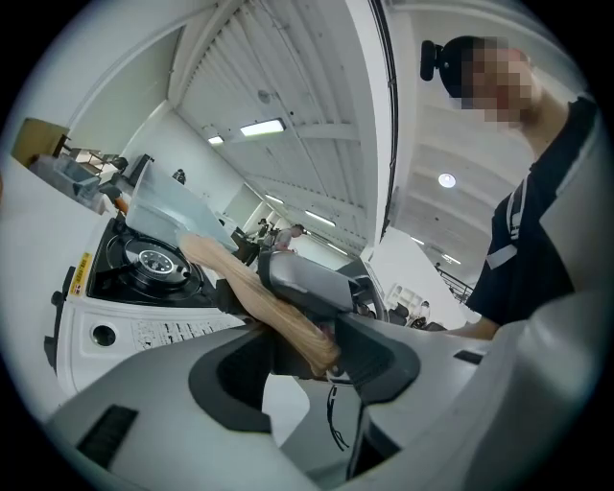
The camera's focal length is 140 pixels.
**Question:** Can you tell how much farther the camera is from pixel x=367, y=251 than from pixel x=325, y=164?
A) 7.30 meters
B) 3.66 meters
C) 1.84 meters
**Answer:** C

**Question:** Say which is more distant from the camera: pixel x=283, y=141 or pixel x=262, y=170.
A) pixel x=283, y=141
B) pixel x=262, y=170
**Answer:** B

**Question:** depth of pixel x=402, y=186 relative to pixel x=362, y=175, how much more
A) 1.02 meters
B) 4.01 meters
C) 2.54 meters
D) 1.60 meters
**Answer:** C

